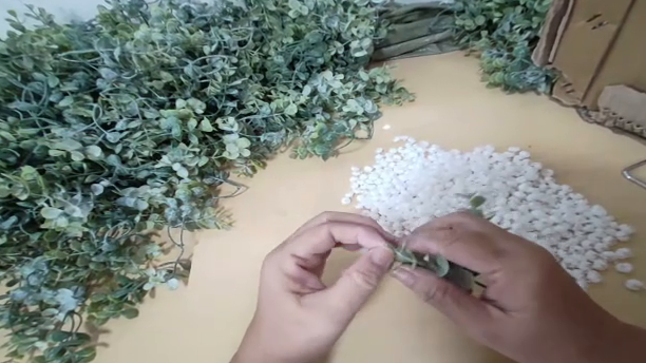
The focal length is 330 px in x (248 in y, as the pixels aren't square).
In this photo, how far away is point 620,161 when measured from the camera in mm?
288

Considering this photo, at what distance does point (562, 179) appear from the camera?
0.29m

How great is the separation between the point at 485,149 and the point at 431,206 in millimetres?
107

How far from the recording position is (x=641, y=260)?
0.23m

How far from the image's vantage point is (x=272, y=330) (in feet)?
0.55

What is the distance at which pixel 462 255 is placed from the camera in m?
0.16

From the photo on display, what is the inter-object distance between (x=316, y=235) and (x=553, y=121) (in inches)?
12.34

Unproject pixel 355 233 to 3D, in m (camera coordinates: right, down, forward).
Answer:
(0.018, 0.038, 0.179)

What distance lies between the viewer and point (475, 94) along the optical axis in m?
0.40

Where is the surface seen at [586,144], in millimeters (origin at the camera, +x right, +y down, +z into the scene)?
(246, -46, 310)

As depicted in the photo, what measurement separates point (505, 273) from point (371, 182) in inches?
7.66

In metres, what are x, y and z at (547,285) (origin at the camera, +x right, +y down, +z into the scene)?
(0.100, 0.062, 0.146)

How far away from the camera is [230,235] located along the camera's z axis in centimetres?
33.6

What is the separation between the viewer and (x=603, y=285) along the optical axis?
225mm

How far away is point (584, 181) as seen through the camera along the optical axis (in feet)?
0.92

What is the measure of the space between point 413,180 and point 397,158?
0.157 ft

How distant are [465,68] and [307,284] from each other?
1.400 ft
